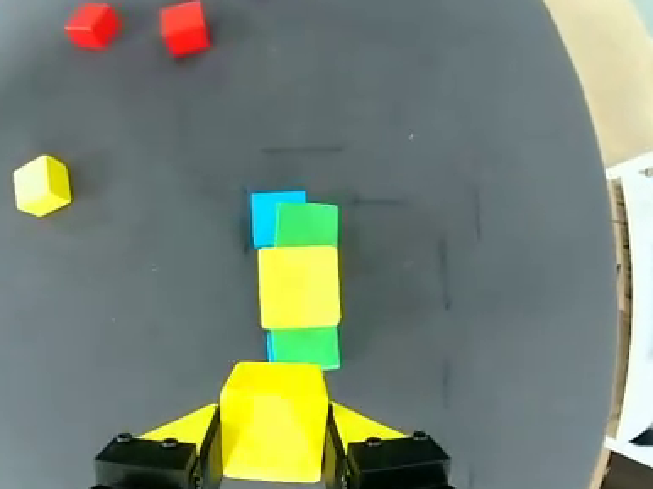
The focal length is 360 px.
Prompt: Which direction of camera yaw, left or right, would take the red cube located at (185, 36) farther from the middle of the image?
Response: Right

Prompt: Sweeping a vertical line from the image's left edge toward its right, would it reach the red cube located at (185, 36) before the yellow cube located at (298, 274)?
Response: Yes

